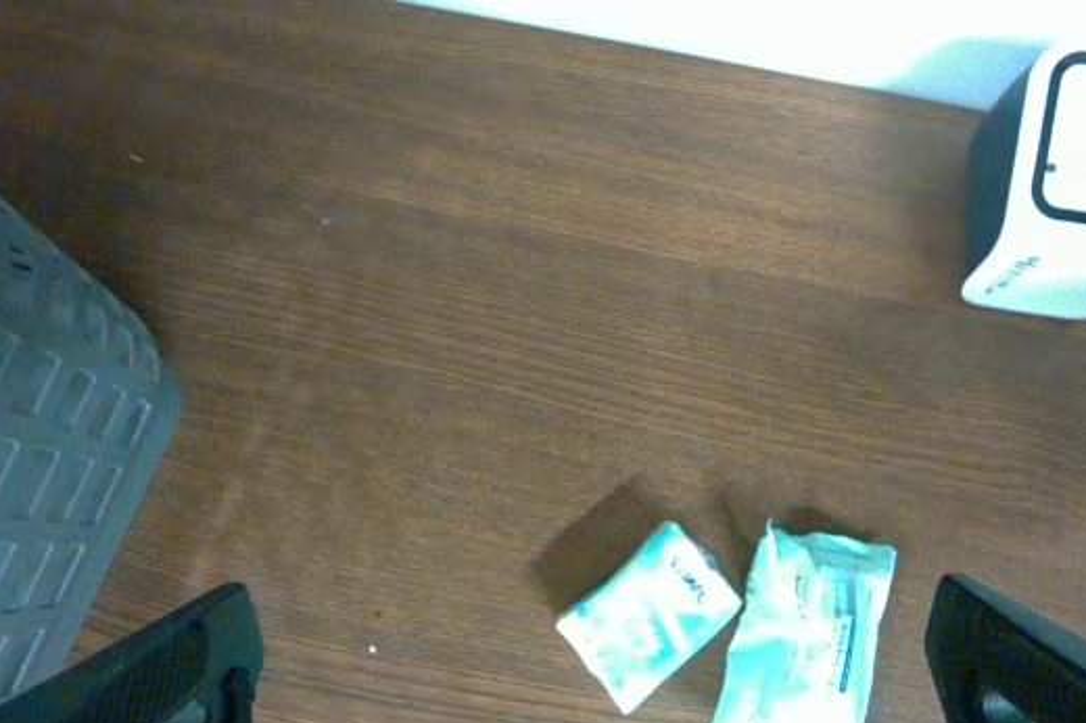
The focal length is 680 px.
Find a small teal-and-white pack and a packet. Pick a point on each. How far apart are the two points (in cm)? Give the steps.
Small teal-and-white pack: pixel (650, 617), depth ≈ 31.7 cm
Packet: pixel (794, 698), depth ≈ 30.1 cm
Gap across the image ≈ 7.1 cm
Depth gap = 31.7 − 30.1 = 1.6 cm
Total distance = √(gap across the image² + depth gap²) = √(7.1² + 1.6²) = 7.3 cm
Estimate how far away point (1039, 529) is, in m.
0.37
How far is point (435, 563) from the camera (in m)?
0.35
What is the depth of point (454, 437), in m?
0.37
